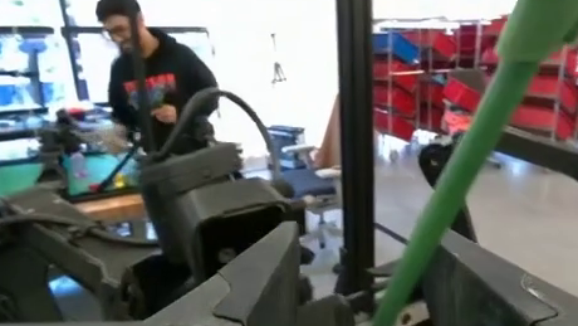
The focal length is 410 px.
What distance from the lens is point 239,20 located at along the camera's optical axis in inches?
181.39

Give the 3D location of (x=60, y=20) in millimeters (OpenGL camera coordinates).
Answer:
(-2079, 1299, -3897)

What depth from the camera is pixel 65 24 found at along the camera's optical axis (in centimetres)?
389.3

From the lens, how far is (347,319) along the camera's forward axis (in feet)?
0.605

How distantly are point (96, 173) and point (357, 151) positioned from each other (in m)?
1.656

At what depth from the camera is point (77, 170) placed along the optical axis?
6.069 ft

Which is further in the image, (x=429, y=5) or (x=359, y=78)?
(x=429, y=5)

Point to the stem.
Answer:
[456, 193]

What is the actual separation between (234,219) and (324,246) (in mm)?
2723

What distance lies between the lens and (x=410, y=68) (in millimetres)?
4974

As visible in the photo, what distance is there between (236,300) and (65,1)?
15.100ft

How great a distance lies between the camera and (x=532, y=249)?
277.9 cm

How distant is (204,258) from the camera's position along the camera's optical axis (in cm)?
20.0

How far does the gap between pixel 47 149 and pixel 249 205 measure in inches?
66.91

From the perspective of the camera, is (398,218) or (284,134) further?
(284,134)

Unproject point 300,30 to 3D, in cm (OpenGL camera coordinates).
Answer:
(14.3, 148.3, -461.1)

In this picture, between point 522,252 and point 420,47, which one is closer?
point 522,252

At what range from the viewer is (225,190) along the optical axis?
212 millimetres
